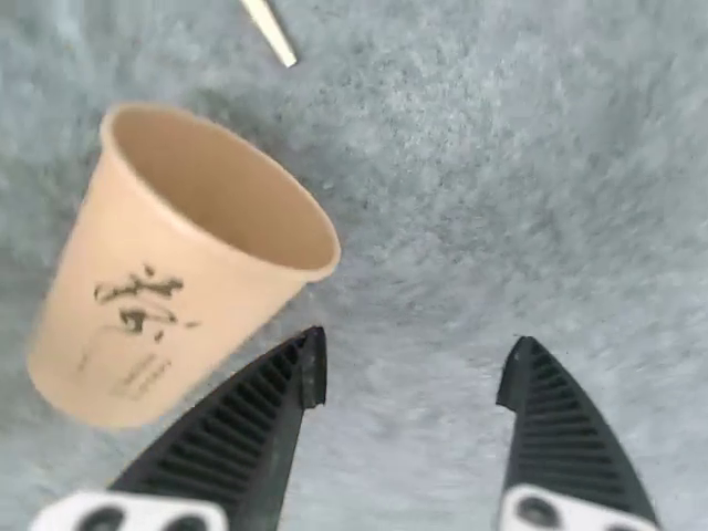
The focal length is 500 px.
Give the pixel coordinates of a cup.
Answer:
(178, 267)

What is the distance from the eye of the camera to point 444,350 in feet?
0.745

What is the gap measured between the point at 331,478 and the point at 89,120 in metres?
0.196

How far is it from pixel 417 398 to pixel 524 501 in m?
0.169

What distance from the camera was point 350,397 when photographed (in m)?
0.235

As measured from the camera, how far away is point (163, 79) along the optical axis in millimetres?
165

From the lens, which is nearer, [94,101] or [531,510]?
[531,510]

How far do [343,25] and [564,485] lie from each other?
144mm

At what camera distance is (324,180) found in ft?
0.607

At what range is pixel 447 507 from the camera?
280 millimetres

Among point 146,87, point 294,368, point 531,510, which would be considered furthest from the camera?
point 146,87

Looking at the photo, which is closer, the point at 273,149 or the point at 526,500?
the point at 526,500

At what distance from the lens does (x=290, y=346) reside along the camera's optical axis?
125 millimetres

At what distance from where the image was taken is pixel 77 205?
0.180 metres

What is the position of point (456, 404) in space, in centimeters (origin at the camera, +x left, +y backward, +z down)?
(-5.2, -24.3, 6.7)

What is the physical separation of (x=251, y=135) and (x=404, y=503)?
0.689 feet

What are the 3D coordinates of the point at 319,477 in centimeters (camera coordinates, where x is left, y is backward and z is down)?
(1.5, -25.5, 10.7)

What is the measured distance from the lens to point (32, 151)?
170 mm
